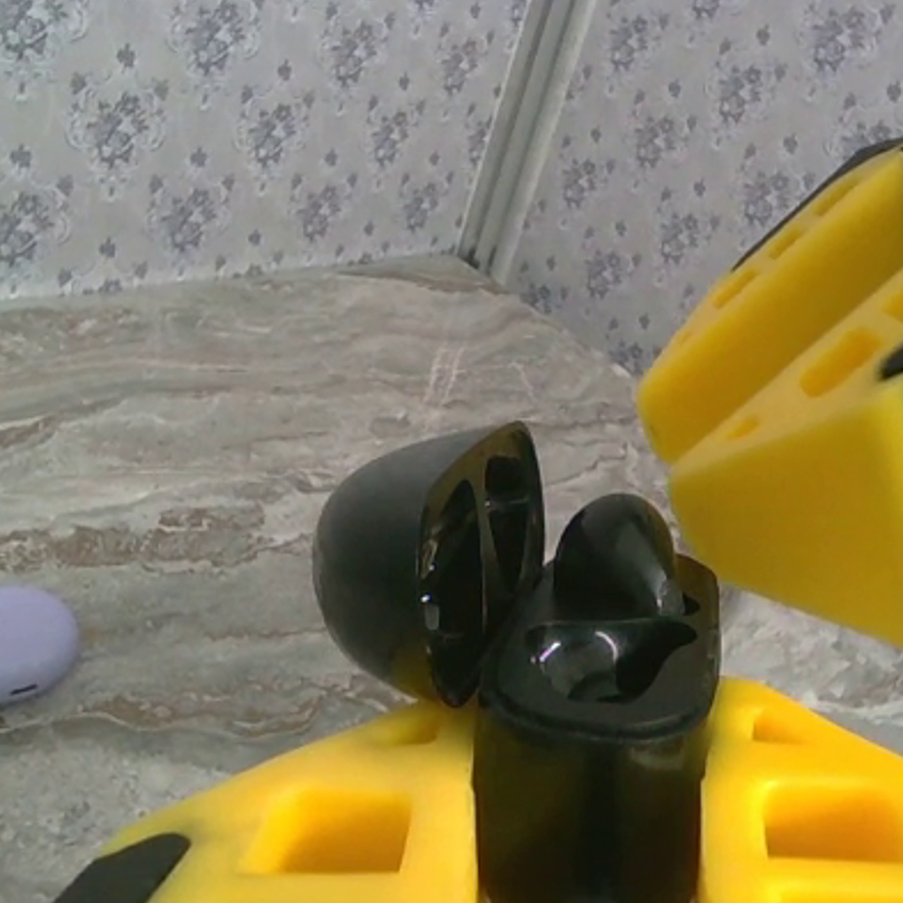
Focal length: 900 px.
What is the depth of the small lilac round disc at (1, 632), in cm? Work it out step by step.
Real size ~ 4.4 cm
Edges: (1, 587), (1, 704)
Size in pixels = 704 - 587 = 117 px
Distance = focal length * real size / size in pixels = 900 * 4.4 / 117 = 33.8 cm
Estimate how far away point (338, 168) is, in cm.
72.1
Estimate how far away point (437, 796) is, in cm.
6.5
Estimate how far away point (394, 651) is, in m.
0.069
